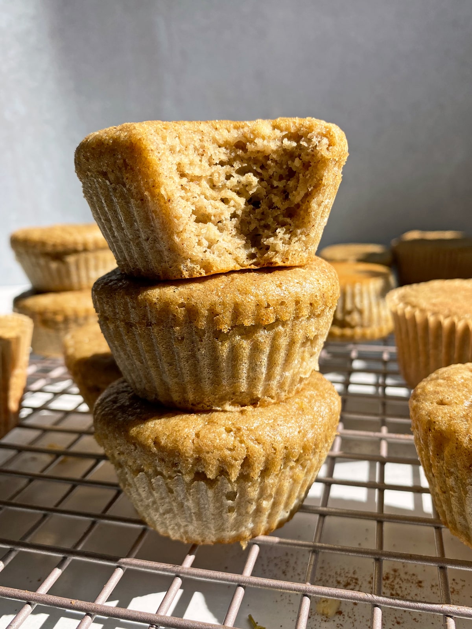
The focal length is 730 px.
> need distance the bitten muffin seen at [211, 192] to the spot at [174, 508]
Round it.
Around 9 centimetres.
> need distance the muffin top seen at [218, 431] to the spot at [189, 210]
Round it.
Around 6 centimetres.
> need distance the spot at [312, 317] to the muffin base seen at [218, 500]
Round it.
Around 6 centimetres.
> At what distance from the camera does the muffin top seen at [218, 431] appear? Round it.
20 centimetres.
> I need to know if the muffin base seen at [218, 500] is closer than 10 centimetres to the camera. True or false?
false
